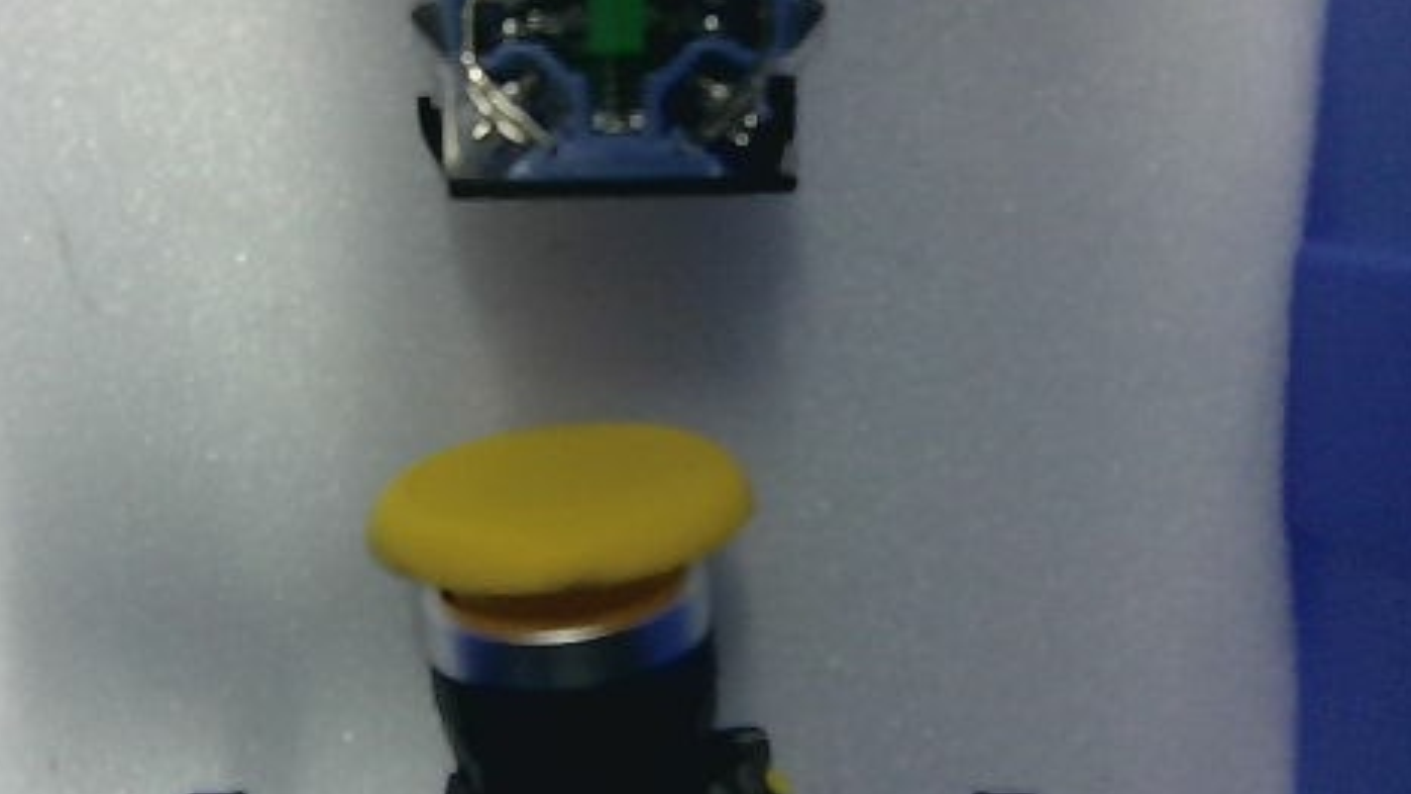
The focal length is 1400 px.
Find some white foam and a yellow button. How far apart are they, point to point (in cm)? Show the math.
White foam: pixel (140, 286), depth: about 16.1 cm
Yellow button: pixel (531, 513), depth: about 14.5 cm
Difference across the image: about 5.1 cm
Depth difference = 16.1 - 14.5 = 1.6 cm
Total distance = sqrt(difference across the image^2 + depth difference^2) = sqrt(5.1^2 + 1.6^2) = 5.3 cm
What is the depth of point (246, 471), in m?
0.164
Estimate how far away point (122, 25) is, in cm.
15.7
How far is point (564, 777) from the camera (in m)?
0.142
